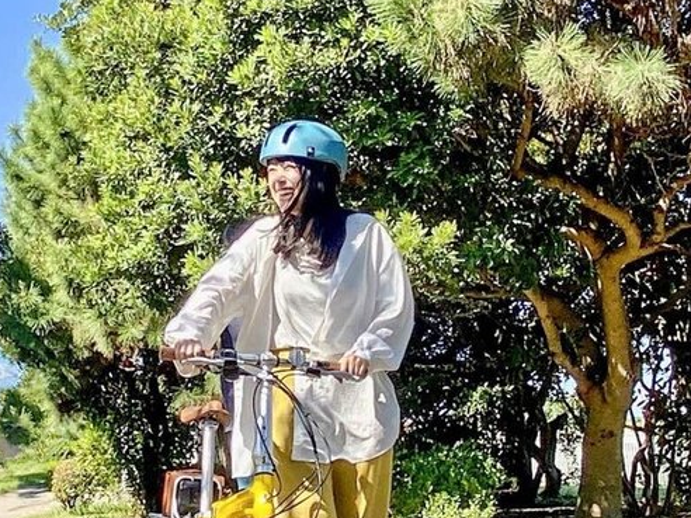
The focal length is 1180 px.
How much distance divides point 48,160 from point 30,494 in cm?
1617

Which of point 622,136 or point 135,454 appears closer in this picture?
point 622,136

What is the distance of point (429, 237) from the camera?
7900mm

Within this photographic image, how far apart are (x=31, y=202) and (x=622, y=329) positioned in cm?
820

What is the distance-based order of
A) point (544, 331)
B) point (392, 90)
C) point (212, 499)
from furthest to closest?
point (544, 331)
point (392, 90)
point (212, 499)

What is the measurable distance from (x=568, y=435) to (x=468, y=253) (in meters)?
5.06

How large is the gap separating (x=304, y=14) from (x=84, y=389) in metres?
7.78

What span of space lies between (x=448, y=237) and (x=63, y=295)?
202 inches

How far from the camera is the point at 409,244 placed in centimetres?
777

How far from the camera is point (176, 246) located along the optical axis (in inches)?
341

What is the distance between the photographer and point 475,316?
10668 millimetres

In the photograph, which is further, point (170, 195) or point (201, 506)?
point (170, 195)

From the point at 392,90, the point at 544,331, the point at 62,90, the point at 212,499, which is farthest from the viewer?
the point at 62,90

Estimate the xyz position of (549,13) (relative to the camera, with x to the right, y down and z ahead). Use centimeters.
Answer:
(117, -141, 700)

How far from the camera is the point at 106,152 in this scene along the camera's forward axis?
30.5ft

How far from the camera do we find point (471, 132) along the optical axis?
8937 mm

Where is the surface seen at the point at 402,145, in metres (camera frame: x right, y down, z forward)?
(0.40, -0.80, 8.51)

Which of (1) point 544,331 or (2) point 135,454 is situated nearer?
(1) point 544,331

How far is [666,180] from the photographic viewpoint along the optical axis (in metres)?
9.47

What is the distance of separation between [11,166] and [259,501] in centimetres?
1287

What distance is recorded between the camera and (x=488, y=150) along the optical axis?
9072mm

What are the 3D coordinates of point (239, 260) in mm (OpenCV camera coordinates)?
(-357, 6, 3949)

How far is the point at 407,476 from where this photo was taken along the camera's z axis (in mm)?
8805
